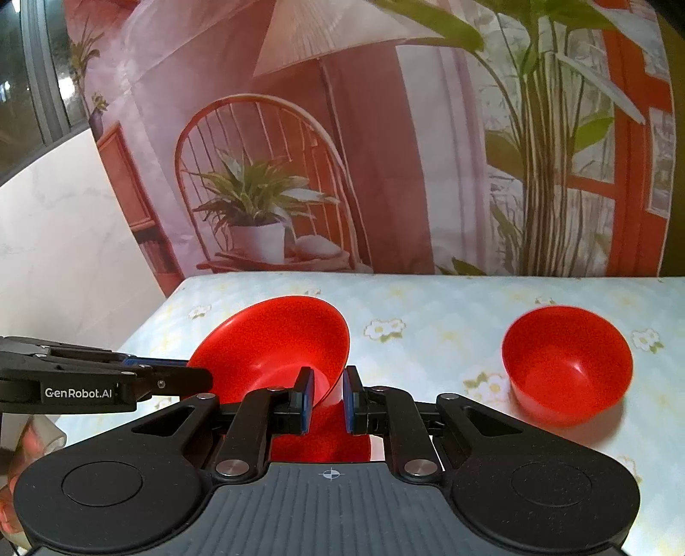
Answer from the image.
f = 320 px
**Question:** What's nearer the camera in this picture, point [554, 272] or point [245, 347]? Answer in JSON.
**Answer:** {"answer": "point [245, 347]"}

**Question:** Verify: point [374, 406] has smaller depth from the camera than point [481, 203]. Answer in JSON.
**Answer:** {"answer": true}

**Question:** how about point [425, 293], is it farther than 0.2 m from the camera
Answer in JSON.
**Answer:** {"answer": true}

**Question:** is point [326, 111] behind point [96, 121] depth-wise
Answer in JSON.
**Answer:** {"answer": false}

